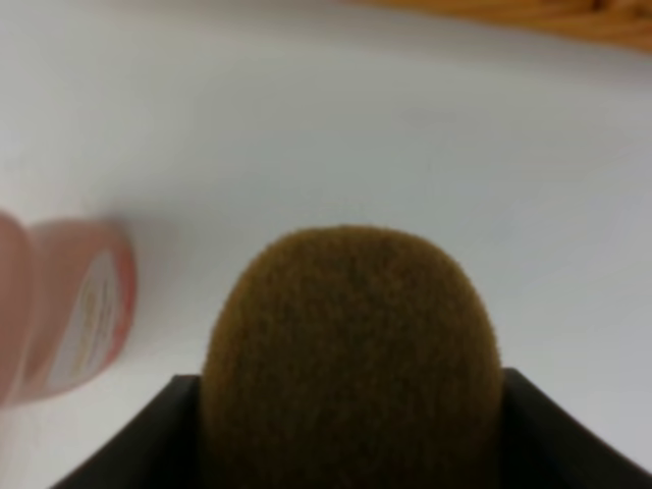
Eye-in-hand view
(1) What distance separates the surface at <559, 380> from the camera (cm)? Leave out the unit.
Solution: 24.7
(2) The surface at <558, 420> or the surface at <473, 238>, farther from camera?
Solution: surface at <473, 238>
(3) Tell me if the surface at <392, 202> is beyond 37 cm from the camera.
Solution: no
